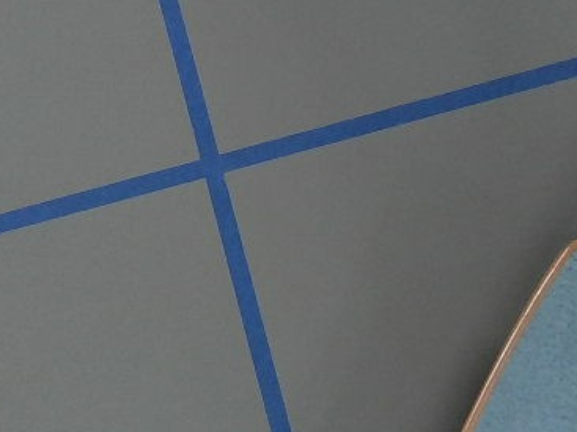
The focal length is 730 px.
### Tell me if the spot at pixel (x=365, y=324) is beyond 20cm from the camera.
yes

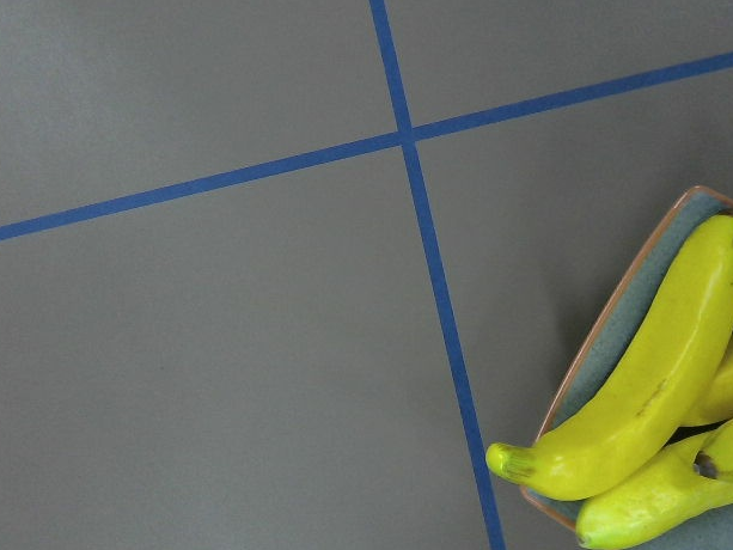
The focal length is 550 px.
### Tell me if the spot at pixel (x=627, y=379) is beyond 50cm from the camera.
no

